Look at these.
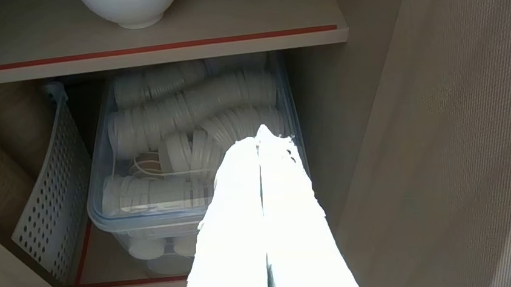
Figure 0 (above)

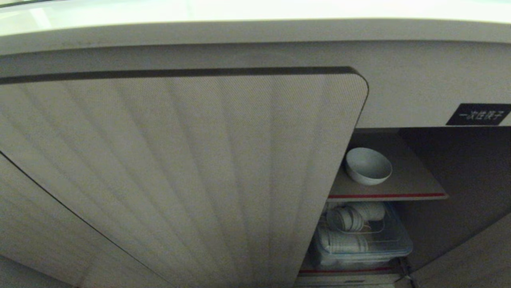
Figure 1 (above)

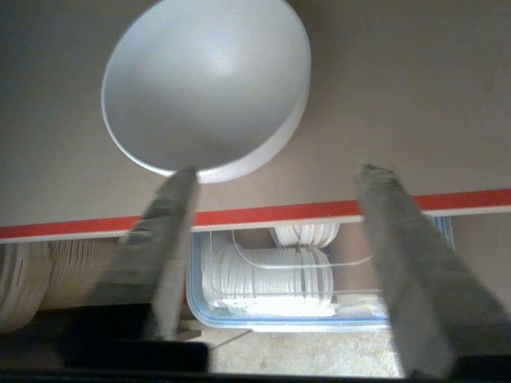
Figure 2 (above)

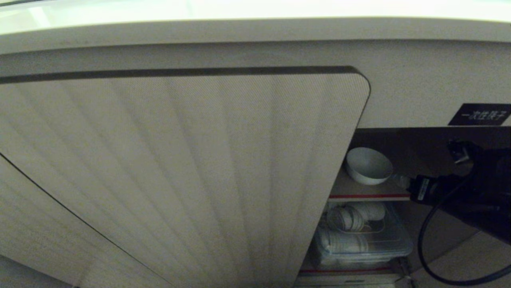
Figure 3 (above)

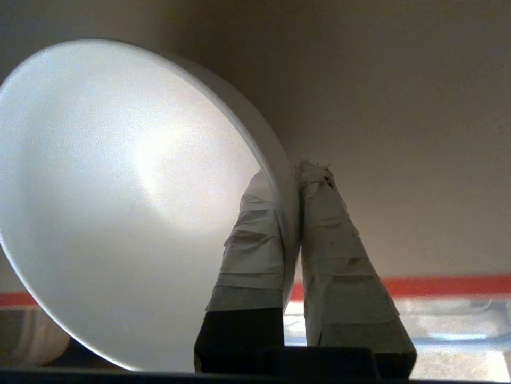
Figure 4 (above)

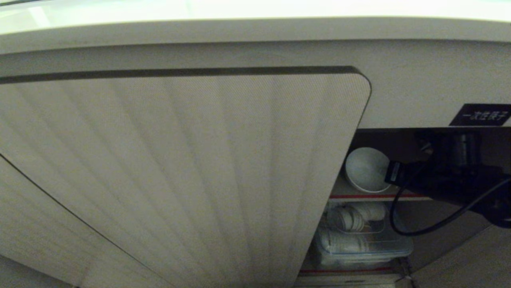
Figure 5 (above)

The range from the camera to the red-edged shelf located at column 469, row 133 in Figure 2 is 19.8 cm.
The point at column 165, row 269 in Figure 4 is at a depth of 15.9 cm.
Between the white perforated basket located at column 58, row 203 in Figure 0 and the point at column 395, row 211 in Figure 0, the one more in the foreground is the point at column 395, row 211 in Figure 0.
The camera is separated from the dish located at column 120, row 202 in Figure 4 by 15.9 cm.
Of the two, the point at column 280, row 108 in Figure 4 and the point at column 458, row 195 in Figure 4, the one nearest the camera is the point at column 458, row 195 in Figure 4.
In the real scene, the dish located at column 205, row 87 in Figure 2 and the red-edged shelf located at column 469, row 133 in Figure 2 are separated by 16.5 cm, point to point.
